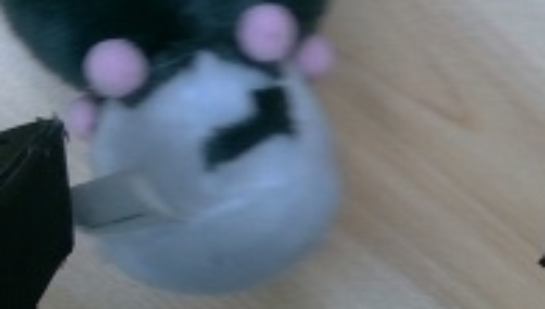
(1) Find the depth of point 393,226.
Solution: Approx. 0.162 metres.
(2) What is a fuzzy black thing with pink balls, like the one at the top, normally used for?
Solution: Play or decoration
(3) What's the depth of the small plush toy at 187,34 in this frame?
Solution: Approx. 0.108 metres.
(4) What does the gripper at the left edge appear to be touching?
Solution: A rounded pale grey object
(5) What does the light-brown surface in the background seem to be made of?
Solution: It seems to be made of wood or a wood-look material.
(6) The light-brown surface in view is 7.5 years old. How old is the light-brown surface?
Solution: 7.5 years
